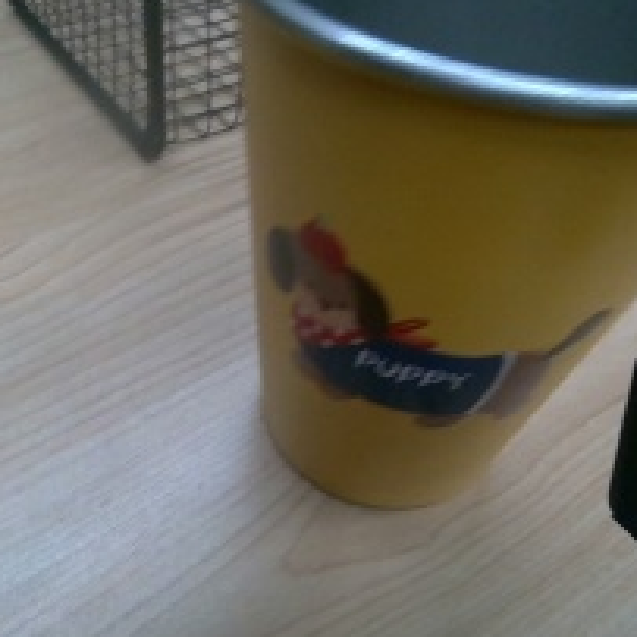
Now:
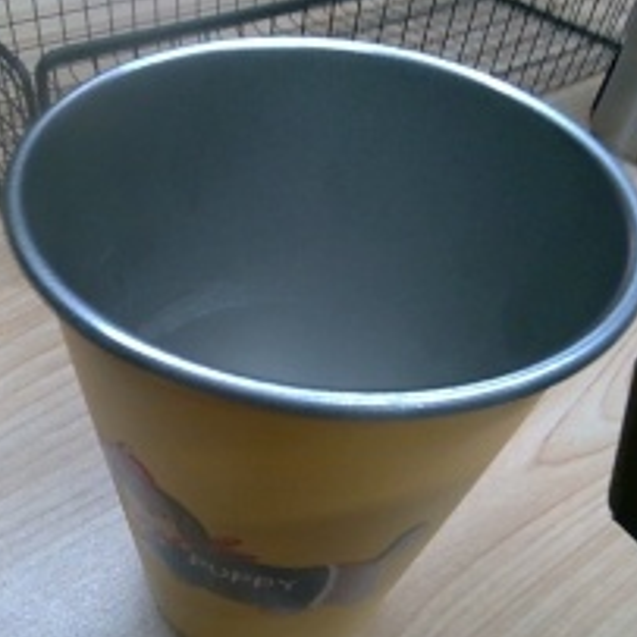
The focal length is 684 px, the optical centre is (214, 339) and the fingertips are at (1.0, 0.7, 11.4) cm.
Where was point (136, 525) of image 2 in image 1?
[281, 346]
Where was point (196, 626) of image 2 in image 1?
[325, 460]
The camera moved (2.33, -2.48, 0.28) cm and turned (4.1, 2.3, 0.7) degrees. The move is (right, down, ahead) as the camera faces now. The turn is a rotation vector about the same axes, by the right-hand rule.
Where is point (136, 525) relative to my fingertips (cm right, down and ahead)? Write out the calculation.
Same point in image 1: (281, 346)
Lens distortion: small
Corrected for the turn = (281, 346) rotated by (-4.1, -2.3, -0.7) degrees = (254, 394)
Shift in y = 394 - 525 = -131 px
Pixels from centre = 394 - 339 = 55 px
Depth = (focal length * move down - pixels from centre * move ahead) / shift = (684 * (-2.48) - 55 * 0.28) / (-131) = (-1696.32 - 15.4) / (-131) = -1711.72 / (-131) = 13.1 cm
Right of the camera = (x - centre x) * depth / focal length = (136 - 214) * 13.1 / 684 = -1.5 cm
Down from the camera = (y - centre y) * depth / focal length = (525 - 339) * 13.1 / 684 = 3.6 cm
Offset = (right, down, depth) - fingertips = (-1.5, 3.6, 13.1) - (1.0, 0.7, 11.4) = (-2.5, 2.9, 1.7) cm
Would closing now pinch that exact spot? no
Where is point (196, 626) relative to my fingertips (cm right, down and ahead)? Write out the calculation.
Same point in image 1: (325, 460)
Lens distortion: small
Corrected for the turn = (325, 460) rotated by (-4.1, -2.3, -0.7) degrees = (300, 509)
Shift in y = 509 - 626 = -117 px
Pixels from centre = 509 - 339 = 170 px
Depth = (focal length * move down - pixels from centre * move ahead) / shift = (684 * (-2.48) - 170 * 0.28) / (-117) = (-1696.32 - 47.6) / (-117) = -1743.92 / (-117) = 14.9 cm
Right of the camera = (x - centre x) * depth / focal length = (196 - 214) * 14.9 / 684 = -0.4 cm
Down from the camera = (y - centre y) * depth / focal length = (626 - 339) * 14.9 / 684 = 6.3 cm
Offset = (right, down, depth) - fingertips = (-0.4, 6.3, 14.9) - (1.0, 0.7, 11.4) = (-1.4, 5.6, 3.5) cm
Would closing now pinch that exact spot? no
